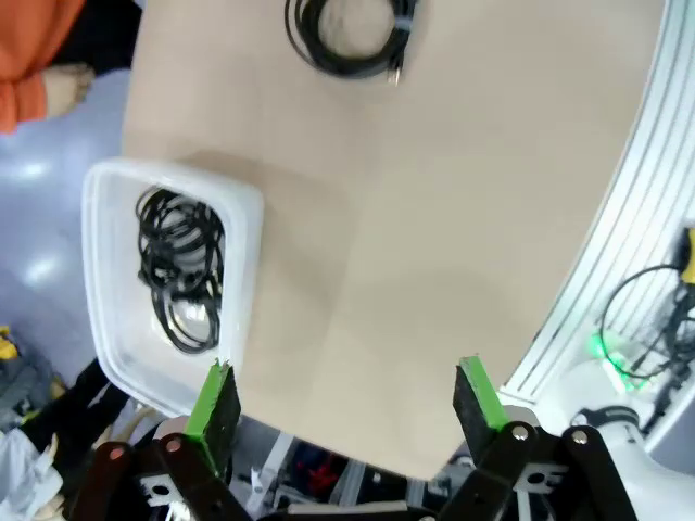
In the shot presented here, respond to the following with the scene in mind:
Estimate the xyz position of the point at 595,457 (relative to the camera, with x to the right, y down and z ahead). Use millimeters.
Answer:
(64, 49, 79)

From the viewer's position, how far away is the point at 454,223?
414 mm

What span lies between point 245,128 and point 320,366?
0.327 m

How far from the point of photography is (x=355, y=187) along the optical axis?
1.394 ft

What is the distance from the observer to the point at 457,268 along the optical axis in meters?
0.434

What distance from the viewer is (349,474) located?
147.3 cm

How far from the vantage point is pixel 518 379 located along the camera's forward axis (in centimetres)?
63.5

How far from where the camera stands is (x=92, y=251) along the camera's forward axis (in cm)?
41.7

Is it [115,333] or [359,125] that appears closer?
[359,125]

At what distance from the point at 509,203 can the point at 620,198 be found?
0.805 feet

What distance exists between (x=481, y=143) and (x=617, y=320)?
420 mm

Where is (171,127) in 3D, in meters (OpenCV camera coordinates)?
(-0.224, -0.178, 0.445)

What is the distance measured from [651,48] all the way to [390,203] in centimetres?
35.2

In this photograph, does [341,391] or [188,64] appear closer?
[188,64]

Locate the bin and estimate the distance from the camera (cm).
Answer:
[119,315], 49.8 cm

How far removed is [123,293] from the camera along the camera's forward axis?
495 mm

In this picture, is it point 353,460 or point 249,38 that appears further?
point 353,460

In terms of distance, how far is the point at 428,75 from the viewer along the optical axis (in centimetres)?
35.9
